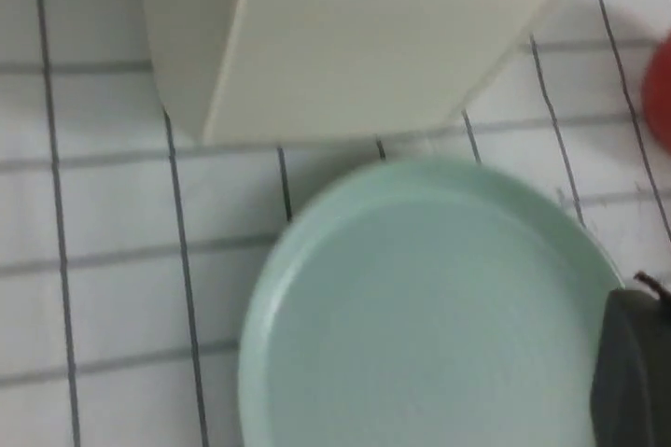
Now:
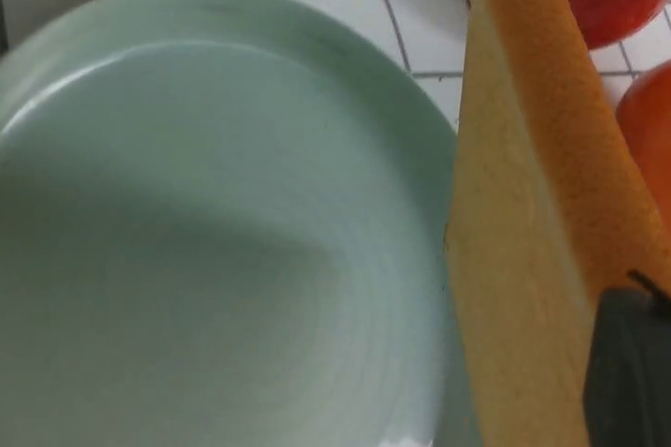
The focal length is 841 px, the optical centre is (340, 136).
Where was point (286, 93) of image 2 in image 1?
[474, 227]
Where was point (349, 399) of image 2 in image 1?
out of view
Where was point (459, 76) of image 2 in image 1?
[624, 199]
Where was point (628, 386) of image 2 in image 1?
on the gripper
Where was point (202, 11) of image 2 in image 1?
[413, 176]
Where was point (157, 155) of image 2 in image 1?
[381, 279]
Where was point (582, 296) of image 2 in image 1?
moved
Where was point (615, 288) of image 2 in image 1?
on the gripper
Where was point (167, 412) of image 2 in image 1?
out of view
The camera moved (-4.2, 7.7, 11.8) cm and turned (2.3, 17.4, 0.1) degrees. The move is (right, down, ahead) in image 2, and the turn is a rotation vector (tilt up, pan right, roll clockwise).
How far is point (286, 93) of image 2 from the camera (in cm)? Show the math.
In image 1: (474, 227)
Lens distortion: small
Without the rotation = (474, 227) rotated by (-2.3, -17.4, -0.1) degrees = (217, 261)
Disparity in y = 261 - 93 = 168 px
Pixels from centre = 261 - 136 = 125 px
Depth = (focal length × move down - pixels from centre × move ahead) / disparity = (841 × 7.7 - 125 × 11.8) / 168 = (6475.7 - 1475) / 168 = 5000.7 / 168 = 29.8 cm
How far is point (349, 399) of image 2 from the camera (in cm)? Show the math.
In image 1: out of view, so can't triangulate
Estimated depth ≈ 25.9 cm
